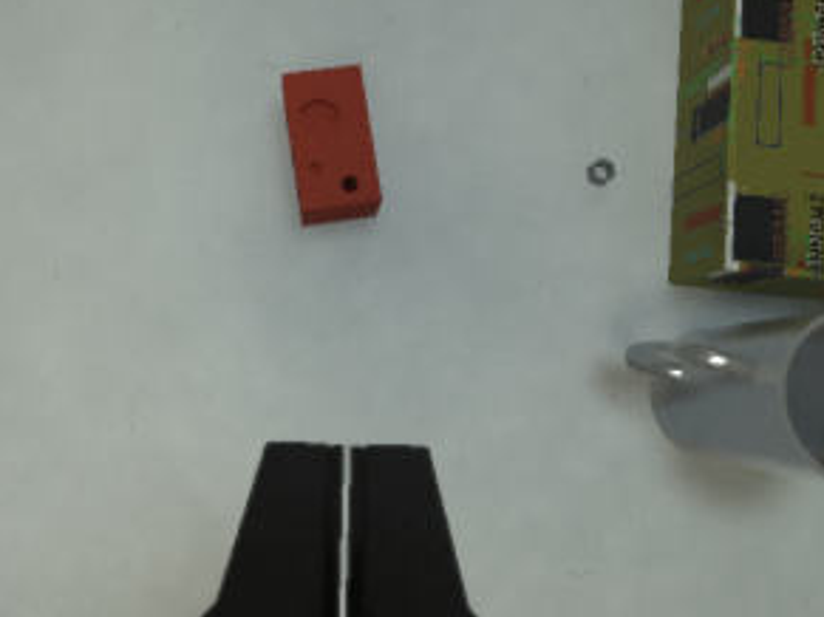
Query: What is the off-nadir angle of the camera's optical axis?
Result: 10°.
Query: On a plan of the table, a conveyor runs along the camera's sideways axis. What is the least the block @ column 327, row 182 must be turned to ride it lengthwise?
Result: 81°.
